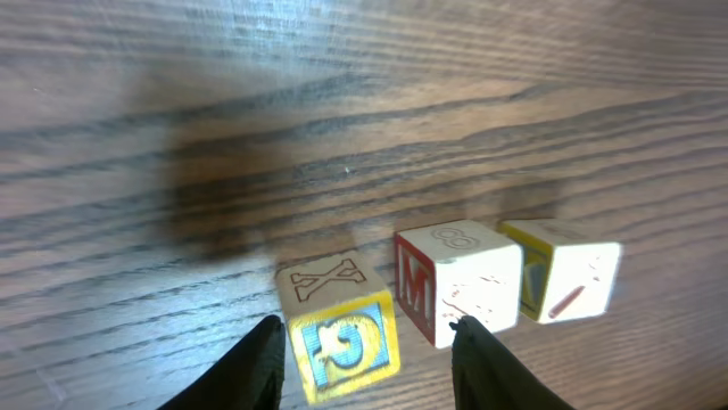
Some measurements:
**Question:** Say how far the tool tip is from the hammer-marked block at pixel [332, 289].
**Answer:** 1.7 cm

